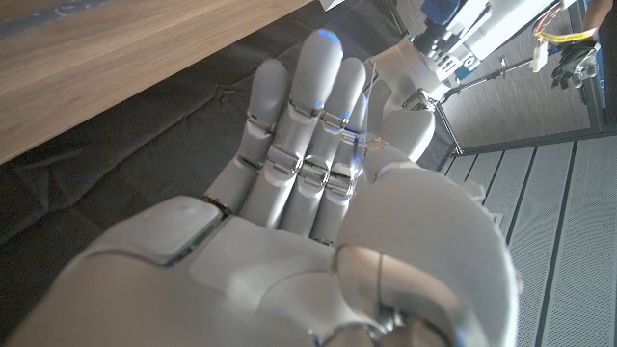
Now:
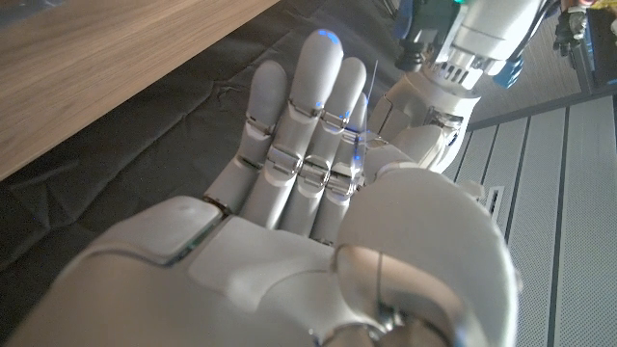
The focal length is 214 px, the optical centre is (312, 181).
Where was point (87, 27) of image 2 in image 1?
[96, 33]
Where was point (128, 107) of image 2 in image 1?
[133, 103]
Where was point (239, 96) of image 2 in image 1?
[241, 101]
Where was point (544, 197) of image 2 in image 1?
[542, 229]
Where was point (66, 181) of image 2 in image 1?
[67, 167]
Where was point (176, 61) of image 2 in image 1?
[183, 63]
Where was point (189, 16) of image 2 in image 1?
[196, 25]
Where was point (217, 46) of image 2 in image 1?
[225, 51]
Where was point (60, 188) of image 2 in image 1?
[61, 173]
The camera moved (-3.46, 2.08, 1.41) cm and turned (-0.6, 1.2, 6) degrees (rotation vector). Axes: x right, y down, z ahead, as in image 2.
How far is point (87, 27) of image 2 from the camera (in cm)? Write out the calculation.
Match in image 1: (96, 33)
Lens distortion: small, but non-square pixels can throw off triangulation
Estimated depth ≈ 26.0 cm
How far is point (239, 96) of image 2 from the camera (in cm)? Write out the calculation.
Match in image 1: (241, 101)
Lens distortion: small, but non-square pixels can throw off triangulation
Estimated depth ≈ 58.3 cm
